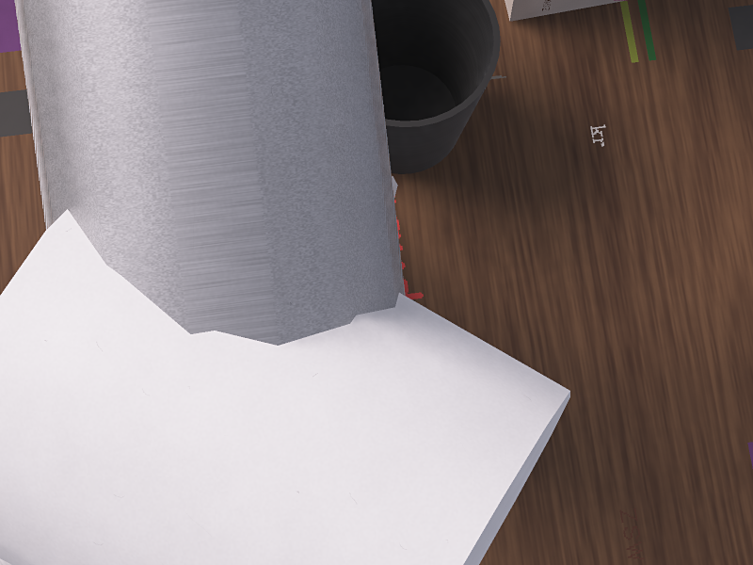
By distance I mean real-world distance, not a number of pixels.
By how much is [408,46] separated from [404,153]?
6.9 centimetres

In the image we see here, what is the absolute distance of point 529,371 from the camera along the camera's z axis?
1.224ft

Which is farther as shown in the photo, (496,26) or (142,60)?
(496,26)

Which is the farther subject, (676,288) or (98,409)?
(676,288)

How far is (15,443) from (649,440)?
550 millimetres

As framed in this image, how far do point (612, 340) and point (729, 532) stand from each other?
0.351 feet

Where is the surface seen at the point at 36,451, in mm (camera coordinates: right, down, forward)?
(-66, 33, 349)

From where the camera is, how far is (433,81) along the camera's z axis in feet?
2.990

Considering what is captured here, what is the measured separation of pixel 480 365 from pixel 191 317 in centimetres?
6.0

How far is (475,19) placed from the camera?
843mm

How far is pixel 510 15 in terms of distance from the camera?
91.9 cm

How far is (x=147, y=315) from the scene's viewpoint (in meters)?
0.350

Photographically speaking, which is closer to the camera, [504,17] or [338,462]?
[338,462]

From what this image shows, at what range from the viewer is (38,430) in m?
0.349

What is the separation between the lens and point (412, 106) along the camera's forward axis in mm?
907

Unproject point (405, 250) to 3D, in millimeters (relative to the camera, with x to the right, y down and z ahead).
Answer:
(14, -16, 888)

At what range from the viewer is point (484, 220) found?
2.931 ft
